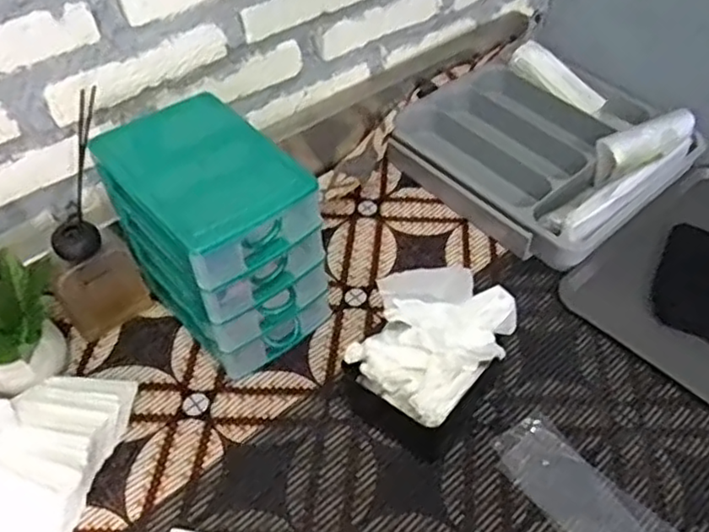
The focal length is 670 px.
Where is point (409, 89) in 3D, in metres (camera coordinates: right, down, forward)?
(0.082, -0.253, 0.959)

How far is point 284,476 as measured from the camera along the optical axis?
65.6cm

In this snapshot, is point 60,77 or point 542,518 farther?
point 60,77

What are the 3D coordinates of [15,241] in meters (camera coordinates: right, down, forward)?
(-0.348, -0.026, 0.753)

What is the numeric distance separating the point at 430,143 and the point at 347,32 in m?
0.190

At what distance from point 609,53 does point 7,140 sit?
99.8 centimetres

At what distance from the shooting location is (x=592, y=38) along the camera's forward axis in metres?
1.219

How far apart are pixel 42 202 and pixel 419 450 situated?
18.50 inches

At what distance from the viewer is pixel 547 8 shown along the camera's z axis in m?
1.129

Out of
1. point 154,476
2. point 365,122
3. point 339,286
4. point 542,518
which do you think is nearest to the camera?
point 542,518

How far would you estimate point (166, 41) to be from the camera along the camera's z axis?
2.379ft

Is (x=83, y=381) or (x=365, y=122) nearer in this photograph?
(x=83, y=381)

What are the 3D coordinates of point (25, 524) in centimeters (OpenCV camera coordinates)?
(-28.3, 22.7, 62.6)

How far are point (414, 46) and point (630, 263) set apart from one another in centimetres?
44.5

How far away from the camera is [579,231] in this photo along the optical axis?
2.524ft

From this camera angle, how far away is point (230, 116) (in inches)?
27.89

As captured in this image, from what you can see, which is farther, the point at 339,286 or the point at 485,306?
the point at 339,286

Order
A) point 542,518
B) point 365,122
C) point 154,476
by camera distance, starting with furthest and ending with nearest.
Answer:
point 365,122 → point 154,476 → point 542,518

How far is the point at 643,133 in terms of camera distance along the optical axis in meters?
0.834

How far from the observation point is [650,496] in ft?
2.005

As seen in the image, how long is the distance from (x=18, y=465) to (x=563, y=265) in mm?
606

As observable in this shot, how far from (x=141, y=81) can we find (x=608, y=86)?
67.0 cm

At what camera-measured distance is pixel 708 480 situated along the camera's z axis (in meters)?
0.614
